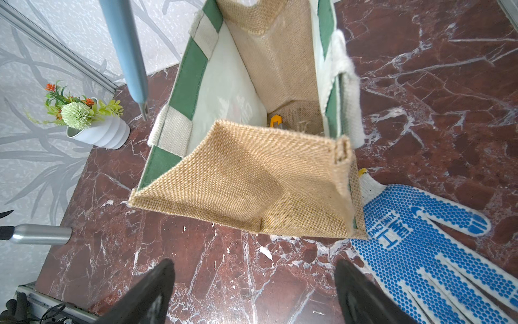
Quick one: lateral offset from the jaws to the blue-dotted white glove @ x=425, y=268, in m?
Approximately 0.217 m right.
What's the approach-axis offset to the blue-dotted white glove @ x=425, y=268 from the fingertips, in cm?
8.9 cm in the pointing direction.
